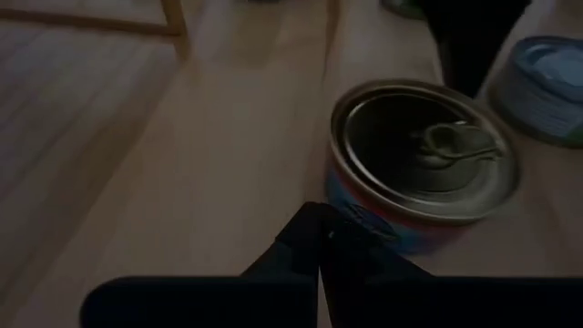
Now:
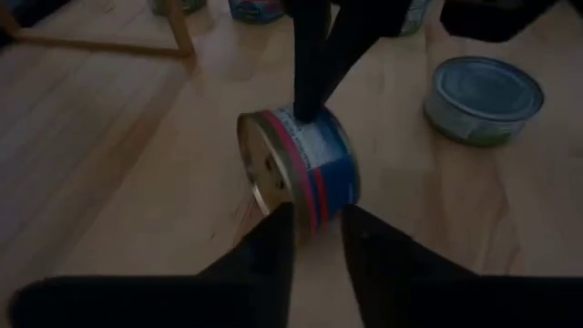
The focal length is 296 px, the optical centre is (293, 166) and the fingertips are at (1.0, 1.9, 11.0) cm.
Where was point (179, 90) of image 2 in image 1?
[171, 75]
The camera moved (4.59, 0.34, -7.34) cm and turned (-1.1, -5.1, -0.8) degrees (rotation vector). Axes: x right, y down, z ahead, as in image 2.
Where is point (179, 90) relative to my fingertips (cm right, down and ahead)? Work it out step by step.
Match in image 1: (171, 75)
Lens distortion: small
Without the rotation = (171, 75) rotated by (1.1, 5.1, 0.8) degrees = (201, 70)
Parallax in x = 201 − 179 = 22 px
Pixels from centre = 201 − 293 = -92 px
Depth = (focal length × move right − pixels from centre × move ahead) / parallax = (296 × 4.59 − (-92) × (-7.34)) / 22 = (1358.64 − 675.28) / 22 = 683.36 / 22 = 31.1 cm
Right of the camera = (x − centre x) × depth / focal length = (179 − 293) × 31.1 / 296 = -12.0 cm
Down from the camera = (y − centre y) × depth / focal length = (90 − 166) × 31.1 / 296 = -8.0 cm
From the fingertips = (right, down, depth) − fingertips = (-12.0, -8.0, 31.1) − (1.0, 1.9, 11.0) = (-13.0, -9.9, 20.1) cm
Between the fingers? no
